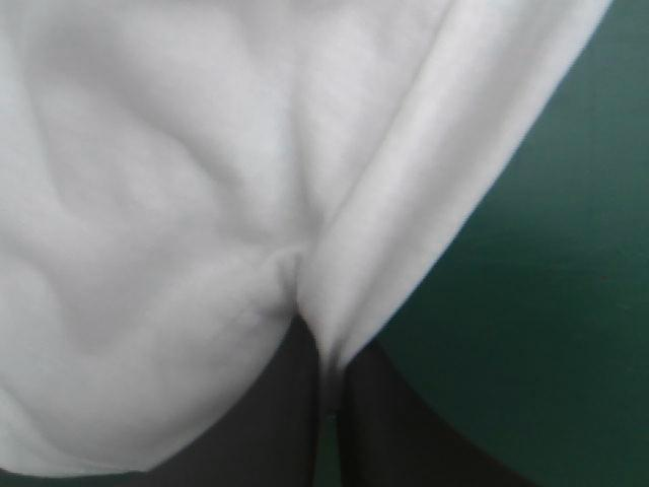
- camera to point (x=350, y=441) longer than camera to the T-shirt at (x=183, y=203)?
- No.
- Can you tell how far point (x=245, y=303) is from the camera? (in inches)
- 4.8 in.
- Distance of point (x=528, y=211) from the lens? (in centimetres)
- 9.7 cm.
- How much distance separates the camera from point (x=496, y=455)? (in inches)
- 4.7 in.
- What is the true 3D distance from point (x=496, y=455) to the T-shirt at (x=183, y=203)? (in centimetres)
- 9.5 cm.
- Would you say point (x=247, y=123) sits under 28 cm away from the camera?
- Yes.
